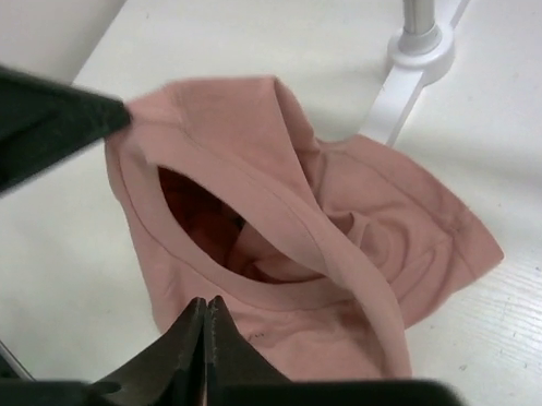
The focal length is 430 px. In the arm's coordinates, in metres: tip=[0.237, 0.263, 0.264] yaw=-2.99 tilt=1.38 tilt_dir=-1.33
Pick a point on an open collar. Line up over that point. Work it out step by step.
Open collar: pixel (231, 230)
Where the gripper would land: (355, 400)
Error right in the picture ≈ -0.076 m
Error up in the picture ≈ 0.145 m
Picture right, in the arm's axes = (cos(yaw), sin(yaw)) = (cos(-2.99), sin(-2.99)) = (-0.989, -0.151)
Picture up, in the arm's axes = (-sin(yaw), cos(yaw)) = (0.151, -0.989)
Move = error right * picture right + error up * picture up = -0.076 * (-0.989, -0.151) + 0.145 * (0.151, -0.989) = (0.097, -0.132) m
Goal = tip + move = (0.237, 0.263) + (0.097, -0.132) = (0.334, 0.131) m
Length of the move = sqrt(0.097^2 + (-0.132)^2) = 0.164 m
Lined up before moving (within 0.02 m)? 0.164 >= 0.02, so no
